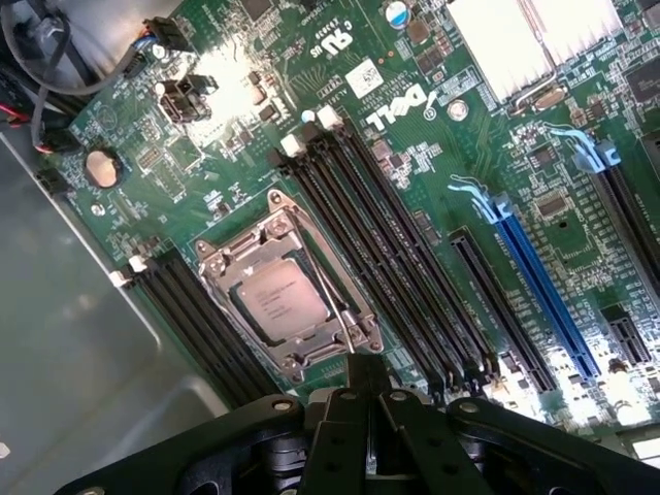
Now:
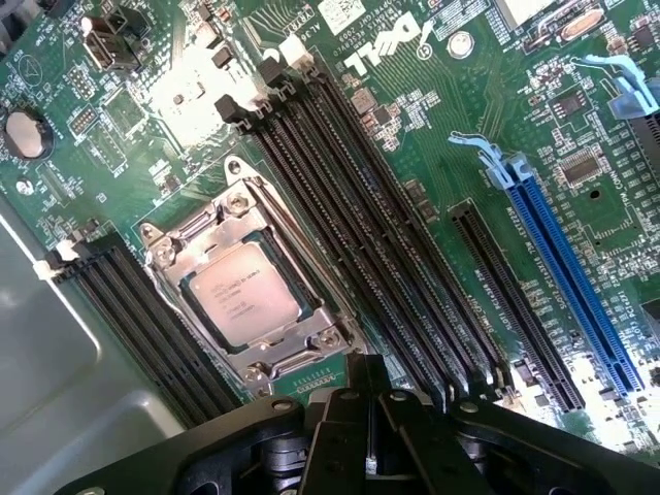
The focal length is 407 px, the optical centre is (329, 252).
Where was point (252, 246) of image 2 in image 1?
[289, 262]
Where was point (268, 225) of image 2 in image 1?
[303, 245]
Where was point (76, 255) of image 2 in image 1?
[145, 267]
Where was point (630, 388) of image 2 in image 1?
[590, 374]
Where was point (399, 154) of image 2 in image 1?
[409, 191]
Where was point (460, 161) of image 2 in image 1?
[457, 197]
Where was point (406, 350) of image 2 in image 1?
[414, 343]
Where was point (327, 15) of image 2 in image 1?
[352, 83]
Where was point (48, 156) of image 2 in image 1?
[119, 185]
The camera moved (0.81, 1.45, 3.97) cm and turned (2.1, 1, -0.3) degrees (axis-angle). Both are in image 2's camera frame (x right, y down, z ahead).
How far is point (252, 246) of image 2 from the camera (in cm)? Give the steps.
Match in image 1: (289, 262)
Lens distortion: small
Corrected for the turn = (289, 262) rotated by (-2.1, -1, 0.3) degrees = (282, 277)
Disparity in y = 277 - 246 = 31 px
Pixels from centre = 277 - 252 = 25 px
Depth = (focal length * move down - pixels from centre * move ahead) / disparity = (407 * 1.45 - 25 * 3.97) / 31 = (590.15 - 99.25) / 31 = 490.9 / 31 = 15.8 cm
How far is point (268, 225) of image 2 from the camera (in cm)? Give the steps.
Match in image 1: (303, 245)
Lens distortion: small
Corrected for the turn = (303, 245) rotated by (-2.1, -1, 0.3) degrees = (296, 260)
Disparity in y = 260 - 225 = 35 px
Pixels from centre = 260 - 252 = 8 px
Depth = (focal length * move down - pixels from centre * move ahead) / disparity = (407 * 1.45 - 8 * 3.97) / 35 = (590.15 - 31.76) / 35 = 558.39 / 35 = 16.0 cm
